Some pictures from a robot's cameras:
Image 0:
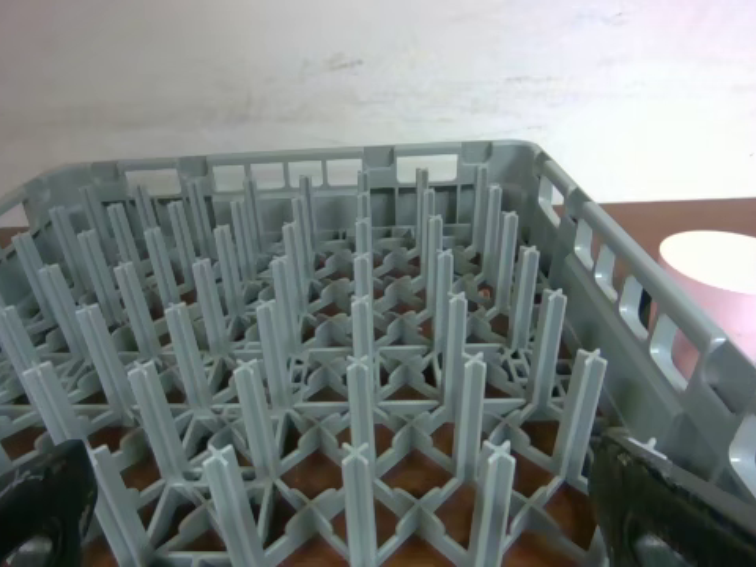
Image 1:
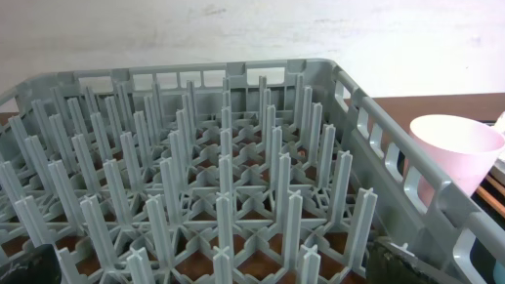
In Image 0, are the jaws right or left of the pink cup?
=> left
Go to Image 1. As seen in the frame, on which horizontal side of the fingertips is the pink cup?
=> right
